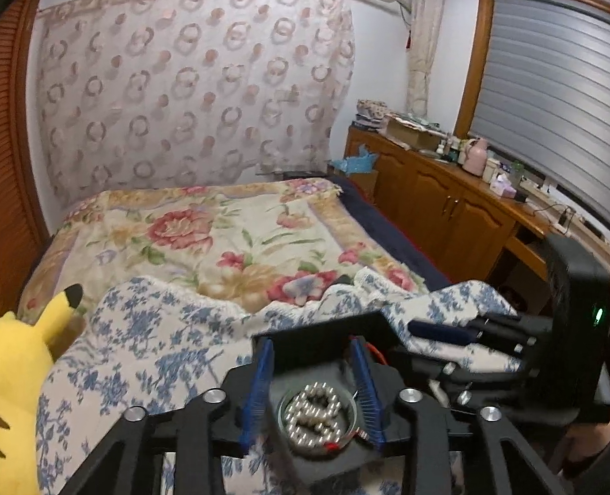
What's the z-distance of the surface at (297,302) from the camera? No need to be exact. 0.70 meters
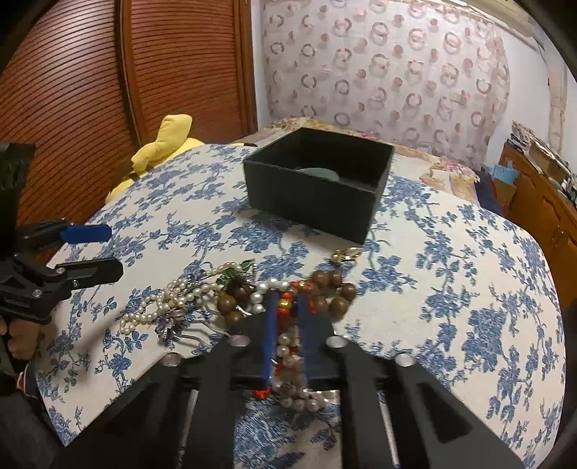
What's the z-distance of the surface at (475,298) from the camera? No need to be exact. 0.14 meters
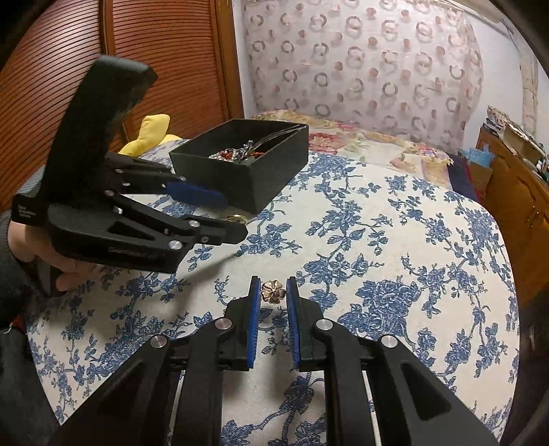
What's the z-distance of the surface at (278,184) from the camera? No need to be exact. 0.23 meters
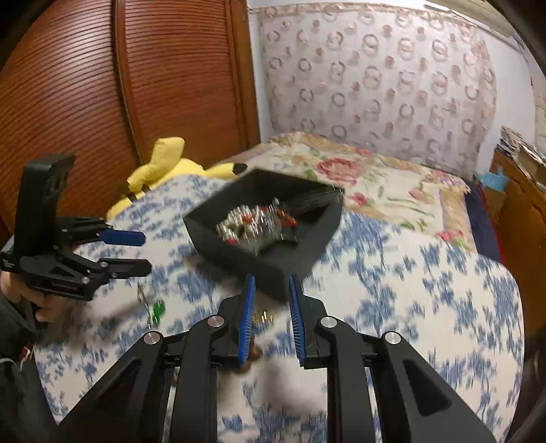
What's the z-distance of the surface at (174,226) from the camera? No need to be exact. 0.29 meters
